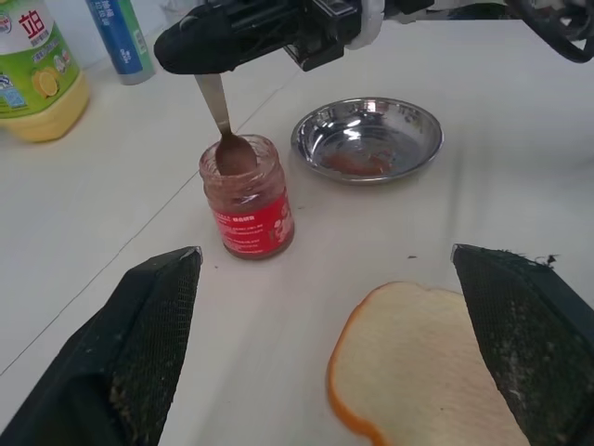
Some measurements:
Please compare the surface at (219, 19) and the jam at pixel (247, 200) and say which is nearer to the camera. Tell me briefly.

the surface at (219, 19)

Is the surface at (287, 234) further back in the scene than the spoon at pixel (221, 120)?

Yes.

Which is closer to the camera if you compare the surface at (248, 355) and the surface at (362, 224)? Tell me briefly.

The closer one is the surface at (248, 355).

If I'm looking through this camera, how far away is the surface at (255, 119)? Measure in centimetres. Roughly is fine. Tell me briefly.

Depth: 43 cm.

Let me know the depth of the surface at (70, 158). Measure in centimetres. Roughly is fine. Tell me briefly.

Somewhere near 42 cm.

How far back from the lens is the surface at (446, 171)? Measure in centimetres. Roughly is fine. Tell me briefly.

That's 32 cm.

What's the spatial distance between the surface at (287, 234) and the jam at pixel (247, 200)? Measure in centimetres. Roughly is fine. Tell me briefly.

5 cm or so.

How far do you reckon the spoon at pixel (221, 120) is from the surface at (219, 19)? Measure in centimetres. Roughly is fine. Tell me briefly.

Somewhere around 6 cm.

